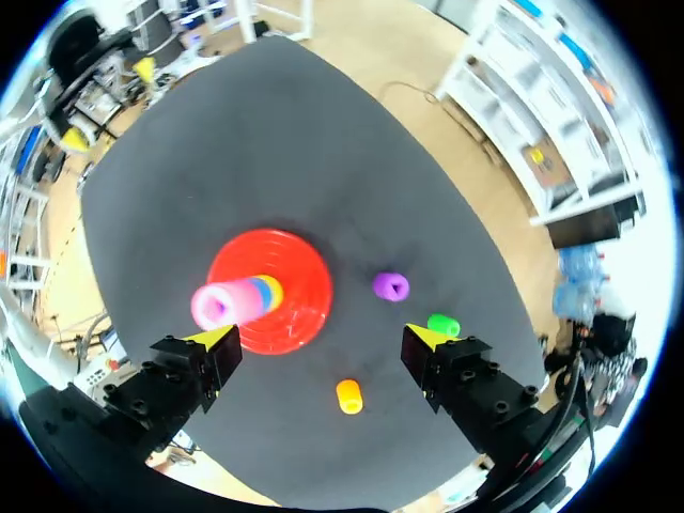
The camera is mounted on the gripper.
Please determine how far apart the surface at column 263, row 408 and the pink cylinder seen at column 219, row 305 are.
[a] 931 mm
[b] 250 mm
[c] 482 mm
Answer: b
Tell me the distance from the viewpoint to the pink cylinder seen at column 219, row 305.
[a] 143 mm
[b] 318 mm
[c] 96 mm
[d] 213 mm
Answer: a
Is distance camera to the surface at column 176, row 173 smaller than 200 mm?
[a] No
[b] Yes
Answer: a
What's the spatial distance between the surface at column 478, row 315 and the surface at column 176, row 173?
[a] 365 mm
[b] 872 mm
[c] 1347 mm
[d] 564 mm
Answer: d
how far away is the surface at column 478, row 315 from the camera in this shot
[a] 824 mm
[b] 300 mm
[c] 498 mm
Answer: b
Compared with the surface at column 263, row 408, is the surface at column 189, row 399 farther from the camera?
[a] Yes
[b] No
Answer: b
